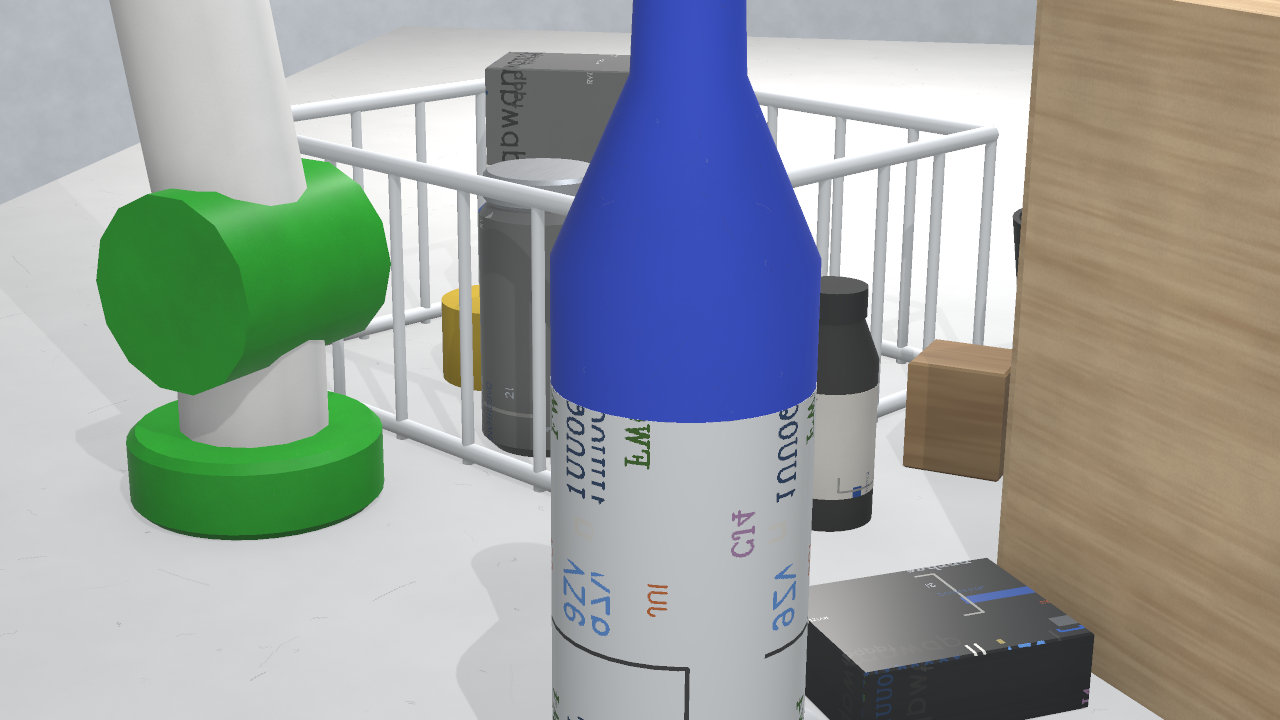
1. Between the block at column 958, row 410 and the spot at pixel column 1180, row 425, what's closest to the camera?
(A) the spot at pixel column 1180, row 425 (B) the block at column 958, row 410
(A) the spot at pixel column 1180, row 425
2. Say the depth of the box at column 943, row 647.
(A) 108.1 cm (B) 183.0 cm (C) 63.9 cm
(C) 63.9 cm
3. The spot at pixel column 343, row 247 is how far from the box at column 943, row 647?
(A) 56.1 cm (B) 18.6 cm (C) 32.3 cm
(C) 32.3 cm
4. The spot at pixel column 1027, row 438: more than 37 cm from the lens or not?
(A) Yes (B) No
(A) Yes
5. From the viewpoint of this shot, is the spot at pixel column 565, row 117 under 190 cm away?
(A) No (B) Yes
(B) Yes
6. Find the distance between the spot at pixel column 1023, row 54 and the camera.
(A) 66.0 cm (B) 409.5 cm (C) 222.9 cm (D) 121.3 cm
(C) 222.9 cm
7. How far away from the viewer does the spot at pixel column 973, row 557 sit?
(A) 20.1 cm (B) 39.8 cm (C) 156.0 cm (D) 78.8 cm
(D) 78.8 cm
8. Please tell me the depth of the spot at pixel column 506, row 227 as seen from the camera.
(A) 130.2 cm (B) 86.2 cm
(B) 86.2 cm
